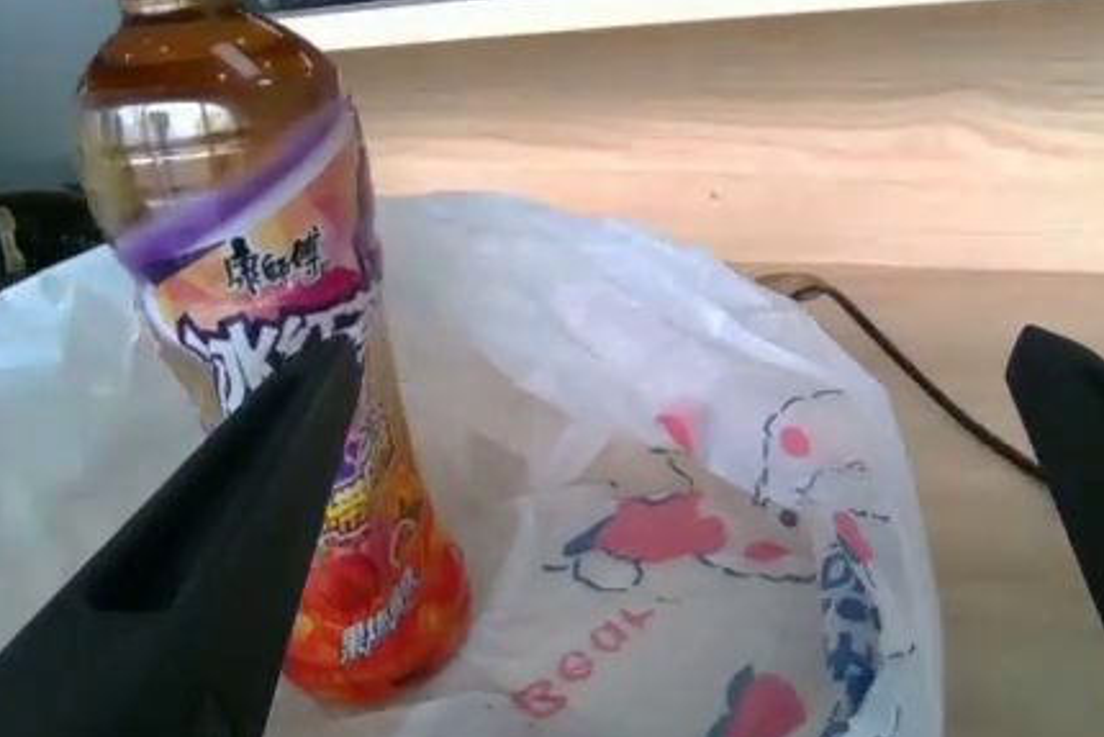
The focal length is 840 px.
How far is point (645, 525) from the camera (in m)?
0.323
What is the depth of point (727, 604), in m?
0.283
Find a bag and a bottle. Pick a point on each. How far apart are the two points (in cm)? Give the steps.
Bag: at (691, 674), depth ≈ 26.0 cm
Bottle: at (224, 157), depth ≈ 18.6 cm
Offset in the image plane ≈ 17.7 cm
Depth offset = 26.0 - 18.6 = 7.4 cm
Straight-line distance = √(offset in the image plane² + depth offset²) = √(17.7² + 7.4²) = 19.2 cm
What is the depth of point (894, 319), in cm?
46.1
